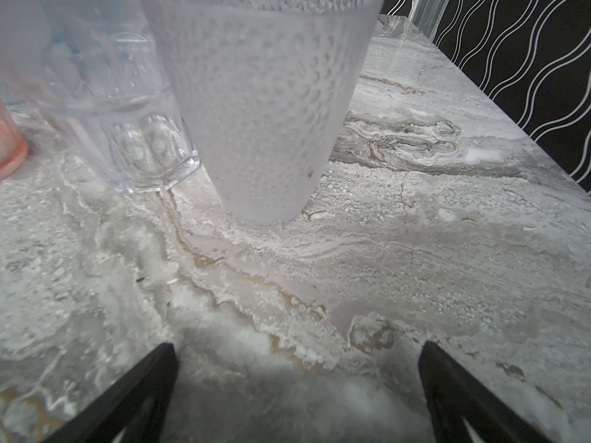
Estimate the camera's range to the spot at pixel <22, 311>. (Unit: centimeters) 10.4 cm
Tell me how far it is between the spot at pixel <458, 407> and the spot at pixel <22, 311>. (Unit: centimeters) 16.7 cm
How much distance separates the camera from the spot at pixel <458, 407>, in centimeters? 8.0 cm
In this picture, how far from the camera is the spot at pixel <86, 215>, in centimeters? 13.4 cm
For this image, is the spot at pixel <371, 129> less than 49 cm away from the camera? yep
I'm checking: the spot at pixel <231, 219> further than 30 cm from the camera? nope
